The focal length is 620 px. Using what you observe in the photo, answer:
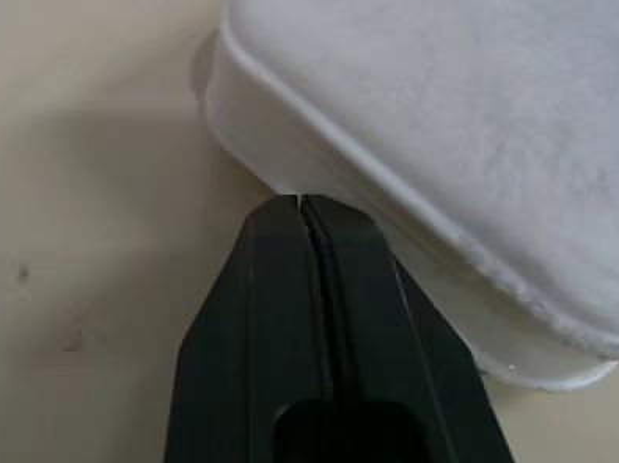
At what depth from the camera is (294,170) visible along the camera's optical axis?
0.326ft

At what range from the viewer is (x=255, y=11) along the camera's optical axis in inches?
3.60

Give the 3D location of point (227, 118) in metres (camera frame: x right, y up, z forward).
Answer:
(-0.014, 0.019, 0.104)

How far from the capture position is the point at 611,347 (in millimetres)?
81

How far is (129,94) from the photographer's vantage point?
0.387ft

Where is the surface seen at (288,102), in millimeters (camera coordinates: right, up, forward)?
(-3, 19, 90)

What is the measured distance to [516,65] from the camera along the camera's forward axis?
0.096 metres

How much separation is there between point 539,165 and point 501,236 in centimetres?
1.2

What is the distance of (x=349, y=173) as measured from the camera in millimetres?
89

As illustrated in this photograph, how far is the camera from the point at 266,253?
2.85 inches

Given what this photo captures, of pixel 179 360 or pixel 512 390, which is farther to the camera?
pixel 512 390

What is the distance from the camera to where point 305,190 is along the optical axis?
10.0 centimetres

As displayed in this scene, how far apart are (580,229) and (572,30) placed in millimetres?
40

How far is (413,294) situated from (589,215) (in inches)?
1.21

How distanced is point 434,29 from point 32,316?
0.079 metres

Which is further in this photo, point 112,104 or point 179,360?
point 112,104

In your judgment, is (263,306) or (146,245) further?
(146,245)

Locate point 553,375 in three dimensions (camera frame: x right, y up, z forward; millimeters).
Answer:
(35, -20, 93)

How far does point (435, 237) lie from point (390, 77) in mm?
24

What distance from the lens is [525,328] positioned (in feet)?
0.281
